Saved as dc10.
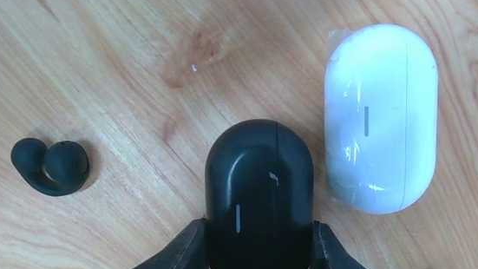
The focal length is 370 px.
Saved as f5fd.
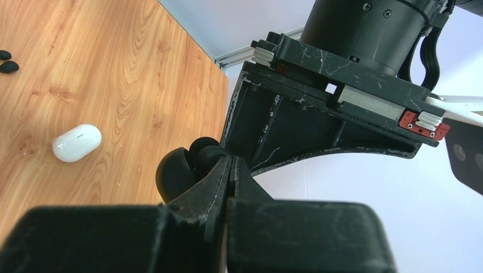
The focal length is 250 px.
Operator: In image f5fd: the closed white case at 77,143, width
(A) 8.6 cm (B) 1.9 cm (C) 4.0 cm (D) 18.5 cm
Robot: C
